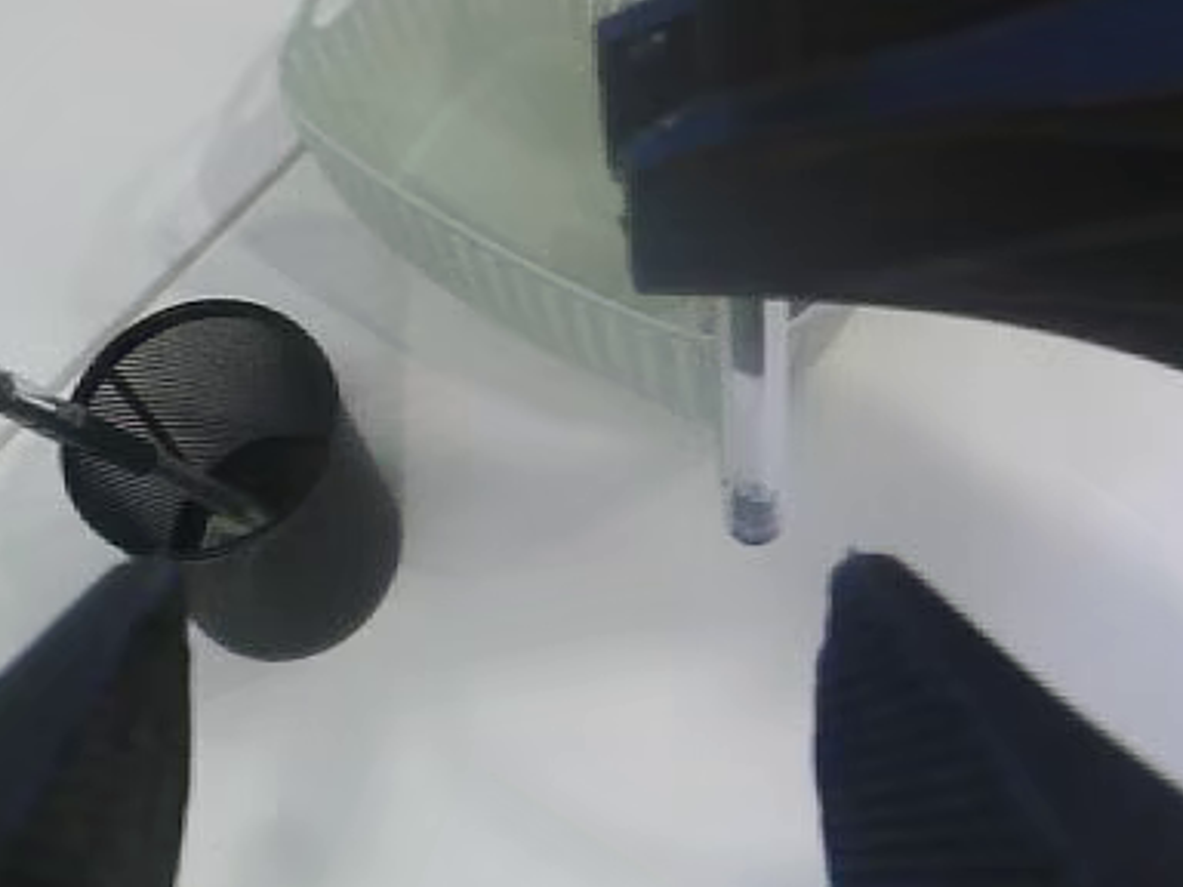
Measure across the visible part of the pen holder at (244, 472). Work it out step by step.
Actual size ≈ 12.3 cm
Edge pixels: (108, 349), (383, 597)
Size in the image = √((383 − 108)² + (597 − 349)²) = 370 px
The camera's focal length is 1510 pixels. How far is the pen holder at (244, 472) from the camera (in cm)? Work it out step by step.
Depth = focal length × actual size ÷ size in the image = 1510 × 12.3 ÷ 370 = 50.2 cm
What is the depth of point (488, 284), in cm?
51.5
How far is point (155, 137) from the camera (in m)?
0.627
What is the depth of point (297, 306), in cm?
57.7
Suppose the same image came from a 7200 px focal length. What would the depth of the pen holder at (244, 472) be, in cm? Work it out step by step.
Depth = focal length × actual size ÷ size in the image = 7200 × 12.3 ÷ 370 = 239.4 cm
